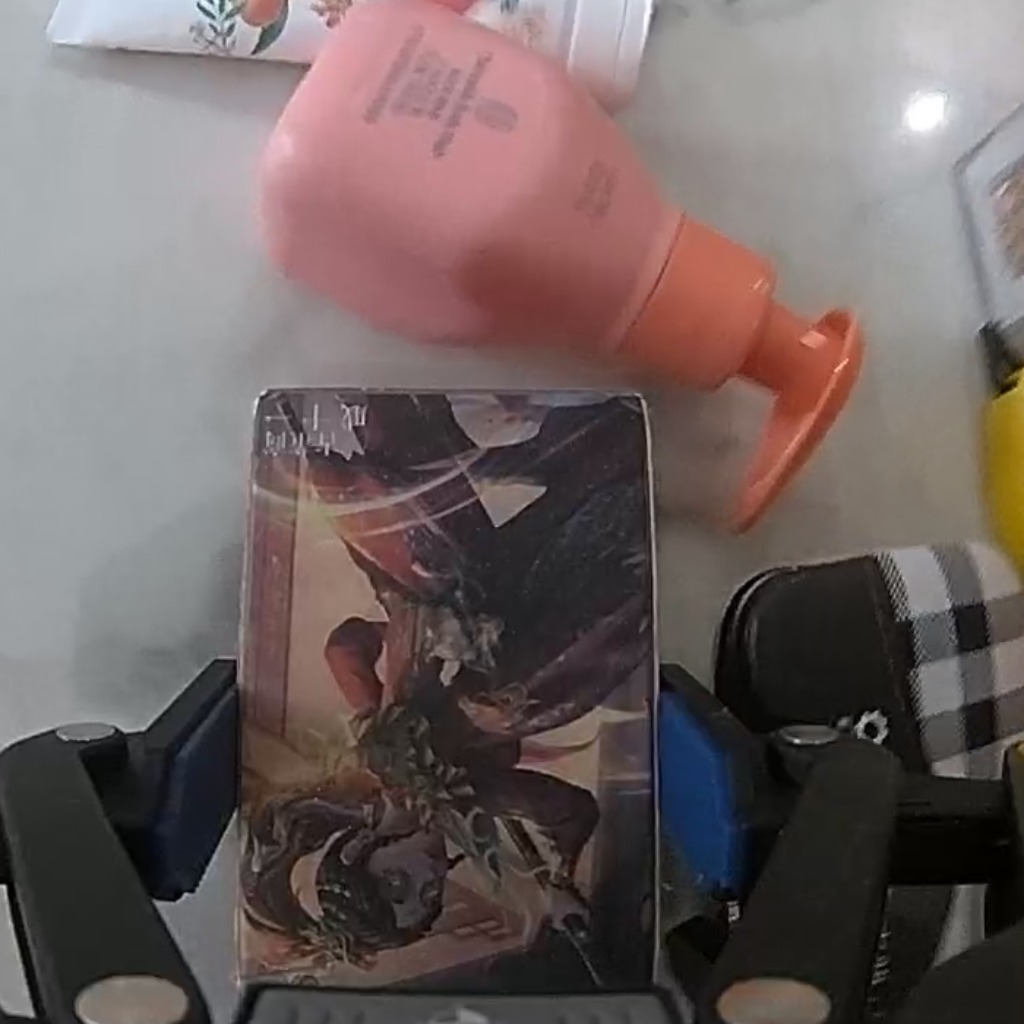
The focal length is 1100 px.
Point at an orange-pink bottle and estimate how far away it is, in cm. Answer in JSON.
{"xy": [439, 180], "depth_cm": 15.5}
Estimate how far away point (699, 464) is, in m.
0.20
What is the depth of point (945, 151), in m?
0.23
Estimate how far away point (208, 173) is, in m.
0.19
